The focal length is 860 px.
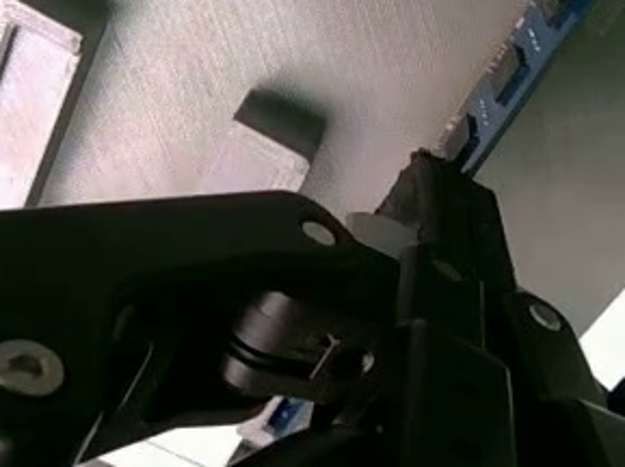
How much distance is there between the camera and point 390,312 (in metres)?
0.118

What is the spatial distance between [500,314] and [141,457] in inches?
5.76

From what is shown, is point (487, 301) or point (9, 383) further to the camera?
point (487, 301)

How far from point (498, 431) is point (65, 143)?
12.6 centimetres

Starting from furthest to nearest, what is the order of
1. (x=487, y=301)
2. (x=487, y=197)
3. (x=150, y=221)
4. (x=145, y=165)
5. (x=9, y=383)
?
(x=145, y=165) → (x=487, y=197) → (x=487, y=301) → (x=150, y=221) → (x=9, y=383)

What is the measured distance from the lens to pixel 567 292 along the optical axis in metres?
0.184

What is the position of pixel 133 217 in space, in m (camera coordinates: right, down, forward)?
(-0.021, -0.002, 0.103)

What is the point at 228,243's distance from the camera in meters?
0.106

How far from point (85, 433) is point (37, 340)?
1.0cm

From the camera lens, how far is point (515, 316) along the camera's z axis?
0.401ft

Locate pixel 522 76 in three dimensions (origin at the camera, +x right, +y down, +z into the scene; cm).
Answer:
(3.7, -2.8, 15.0)

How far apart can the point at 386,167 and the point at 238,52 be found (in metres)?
0.037

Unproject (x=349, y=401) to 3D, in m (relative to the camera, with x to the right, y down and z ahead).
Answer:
(0.005, 0.021, 0.105)

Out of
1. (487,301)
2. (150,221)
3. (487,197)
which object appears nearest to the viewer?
(150,221)

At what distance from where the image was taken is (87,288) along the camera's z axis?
89 millimetres

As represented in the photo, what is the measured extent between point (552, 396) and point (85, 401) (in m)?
0.059

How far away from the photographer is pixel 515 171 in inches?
6.78

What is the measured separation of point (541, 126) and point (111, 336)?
0.108 m

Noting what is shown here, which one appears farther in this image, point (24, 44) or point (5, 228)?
point (24, 44)

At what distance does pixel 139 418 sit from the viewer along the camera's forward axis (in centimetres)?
10.3

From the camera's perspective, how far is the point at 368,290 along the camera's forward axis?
11.8 centimetres

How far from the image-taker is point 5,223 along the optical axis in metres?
0.093
